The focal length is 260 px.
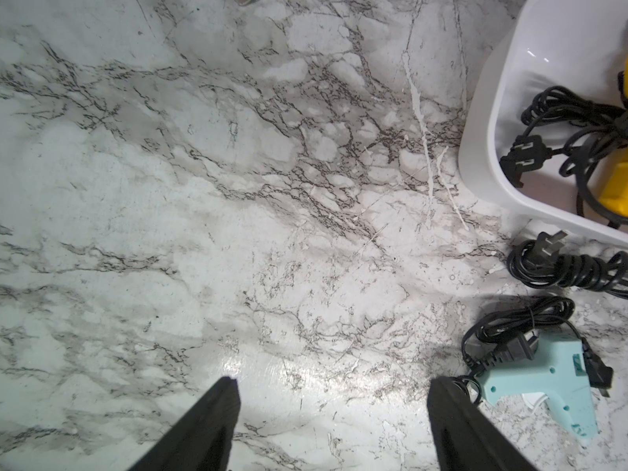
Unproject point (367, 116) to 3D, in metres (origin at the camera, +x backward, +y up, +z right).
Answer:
(-0.243, 0.103, 0.051)

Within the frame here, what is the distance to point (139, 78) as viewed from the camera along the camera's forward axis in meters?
0.24

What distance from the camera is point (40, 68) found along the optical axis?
23.6cm

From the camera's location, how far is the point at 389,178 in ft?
0.80

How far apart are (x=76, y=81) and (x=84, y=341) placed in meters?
0.21

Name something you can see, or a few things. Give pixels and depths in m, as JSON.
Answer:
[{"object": "mint glue gun", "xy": [543, 375], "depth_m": 0.227}]

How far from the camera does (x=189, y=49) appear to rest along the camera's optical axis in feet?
0.78

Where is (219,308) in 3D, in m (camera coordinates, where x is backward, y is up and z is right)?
(-0.247, -0.063, -0.085)

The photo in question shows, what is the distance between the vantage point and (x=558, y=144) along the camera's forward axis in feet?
0.81

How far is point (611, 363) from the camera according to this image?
25.5 centimetres

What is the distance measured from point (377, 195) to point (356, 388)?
17.5 cm

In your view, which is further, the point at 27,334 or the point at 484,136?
the point at 27,334

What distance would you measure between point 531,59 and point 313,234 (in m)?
0.26

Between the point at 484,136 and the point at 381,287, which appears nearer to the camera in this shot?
the point at 484,136

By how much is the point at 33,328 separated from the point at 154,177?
0.16 m

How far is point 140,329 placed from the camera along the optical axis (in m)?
0.25

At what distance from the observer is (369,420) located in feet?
0.83
